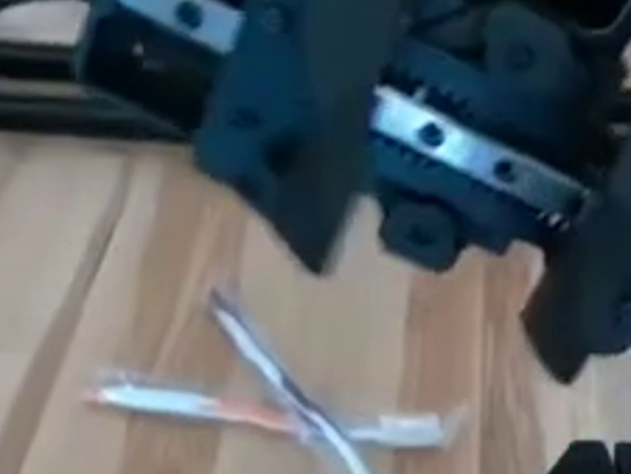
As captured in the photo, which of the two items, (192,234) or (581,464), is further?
(192,234)

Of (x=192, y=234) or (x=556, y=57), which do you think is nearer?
(x=556, y=57)

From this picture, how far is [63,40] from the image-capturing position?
689mm

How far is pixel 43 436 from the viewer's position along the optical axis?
1.571 feet

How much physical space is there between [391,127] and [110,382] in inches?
12.43

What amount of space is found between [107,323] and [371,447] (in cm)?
16.3

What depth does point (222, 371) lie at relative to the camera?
49.9 centimetres

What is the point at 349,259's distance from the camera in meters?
0.55

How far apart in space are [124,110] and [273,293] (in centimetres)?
17.3

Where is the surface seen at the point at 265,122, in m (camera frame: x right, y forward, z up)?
(-0.010, 0.213, 0.025)

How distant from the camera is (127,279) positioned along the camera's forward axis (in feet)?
1.80

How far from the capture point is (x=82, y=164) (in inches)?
24.47

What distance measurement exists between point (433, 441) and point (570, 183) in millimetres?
257

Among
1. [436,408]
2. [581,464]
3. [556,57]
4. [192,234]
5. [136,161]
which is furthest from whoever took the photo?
[136,161]

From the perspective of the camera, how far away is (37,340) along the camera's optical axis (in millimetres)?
522

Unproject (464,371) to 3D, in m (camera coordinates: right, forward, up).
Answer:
(0.080, 0.488, -0.073)

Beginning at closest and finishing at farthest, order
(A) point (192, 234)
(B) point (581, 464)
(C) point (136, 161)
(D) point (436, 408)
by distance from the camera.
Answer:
(B) point (581, 464)
(D) point (436, 408)
(A) point (192, 234)
(C) point (136, 161)

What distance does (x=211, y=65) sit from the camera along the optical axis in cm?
22.9

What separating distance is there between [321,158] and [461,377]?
0.33 metres

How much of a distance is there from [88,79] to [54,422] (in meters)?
0.30

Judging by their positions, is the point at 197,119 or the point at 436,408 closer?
the point at 197,119

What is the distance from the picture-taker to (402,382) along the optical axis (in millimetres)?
486

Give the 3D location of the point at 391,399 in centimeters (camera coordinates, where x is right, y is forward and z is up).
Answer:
(4.0, 47.9, -8.6)
